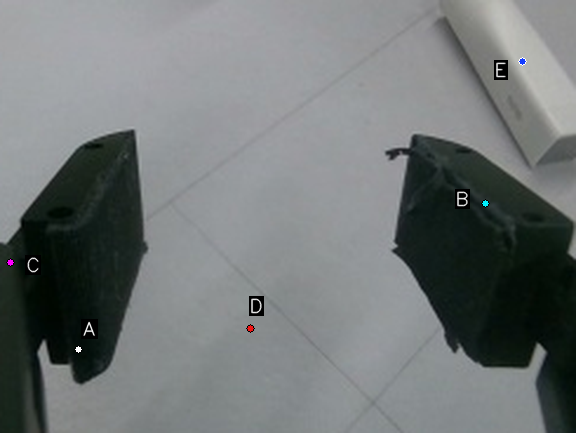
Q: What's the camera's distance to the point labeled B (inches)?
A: 3.5
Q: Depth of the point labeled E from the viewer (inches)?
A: 7.7
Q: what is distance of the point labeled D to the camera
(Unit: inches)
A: 6.1
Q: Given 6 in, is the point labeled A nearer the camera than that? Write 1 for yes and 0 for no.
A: 1
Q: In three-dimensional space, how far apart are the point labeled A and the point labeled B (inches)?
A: 2.8
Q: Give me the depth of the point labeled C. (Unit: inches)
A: 2.8
